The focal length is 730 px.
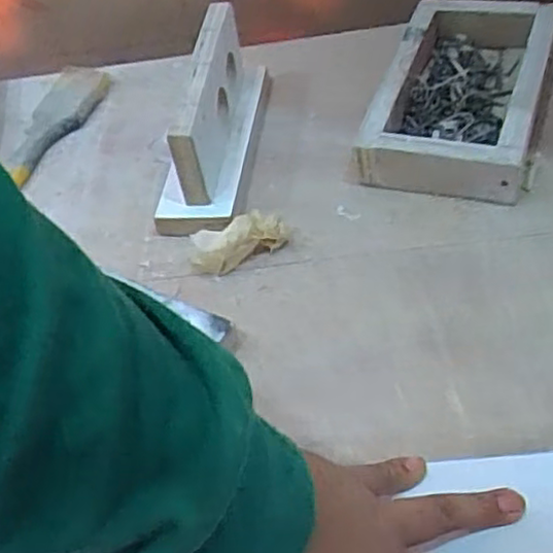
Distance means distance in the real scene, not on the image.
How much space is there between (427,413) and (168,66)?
1.427 feet

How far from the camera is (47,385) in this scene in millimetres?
202

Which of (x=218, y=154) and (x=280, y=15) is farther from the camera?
(x=280, y=15)

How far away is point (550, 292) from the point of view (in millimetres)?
458

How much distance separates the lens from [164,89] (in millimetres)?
669

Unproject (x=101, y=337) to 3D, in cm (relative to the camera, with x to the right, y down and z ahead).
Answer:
(-5.1, 1.8, 21.2)

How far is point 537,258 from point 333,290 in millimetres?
137

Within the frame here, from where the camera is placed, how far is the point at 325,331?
465 millimetres

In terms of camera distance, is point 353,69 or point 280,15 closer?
point 353,69

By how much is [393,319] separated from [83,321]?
288 mm

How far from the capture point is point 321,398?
0.430 metres

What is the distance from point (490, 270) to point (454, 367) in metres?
0.082

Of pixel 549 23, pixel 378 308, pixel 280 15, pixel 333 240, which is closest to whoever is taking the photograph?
pixel 378 308

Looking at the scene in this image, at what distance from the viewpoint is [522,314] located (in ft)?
1.475

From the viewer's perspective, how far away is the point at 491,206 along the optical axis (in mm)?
513

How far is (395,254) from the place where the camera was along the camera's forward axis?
504 millimetres

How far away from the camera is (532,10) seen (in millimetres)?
604

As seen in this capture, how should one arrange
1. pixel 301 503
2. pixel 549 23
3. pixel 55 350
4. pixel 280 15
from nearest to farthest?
1. pixel 55 350
2. pixel 301 503
3. pixel 549 23
4. pixel 280 15

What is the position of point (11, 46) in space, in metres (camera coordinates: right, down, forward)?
(-0.280, -0.243, 0.784)

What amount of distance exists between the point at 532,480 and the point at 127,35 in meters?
0.614

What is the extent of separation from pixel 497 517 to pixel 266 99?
39.7 cm

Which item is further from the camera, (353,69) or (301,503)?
(353,69)

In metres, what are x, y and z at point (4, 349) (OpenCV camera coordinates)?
(-0.072, 0.019, 0.195)
